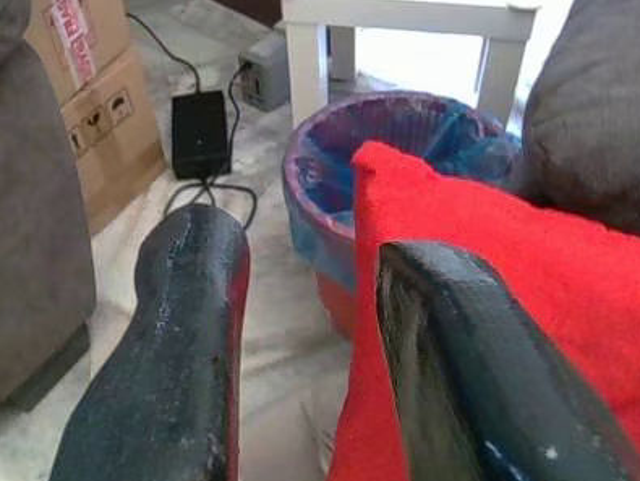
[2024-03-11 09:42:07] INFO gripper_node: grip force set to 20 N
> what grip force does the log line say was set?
20 N
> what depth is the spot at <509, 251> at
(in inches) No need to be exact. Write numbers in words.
fourteen inches
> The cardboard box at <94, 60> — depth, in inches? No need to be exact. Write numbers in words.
thirty-five inches
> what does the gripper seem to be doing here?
moving a red cloth over a bin
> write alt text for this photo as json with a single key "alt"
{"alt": "a gripper with dark fingers holding a bright red cloth near a bin lined with a blue bag"}
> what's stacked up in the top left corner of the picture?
those are brown cardboard boxes, with some red and white tape on the upper one.
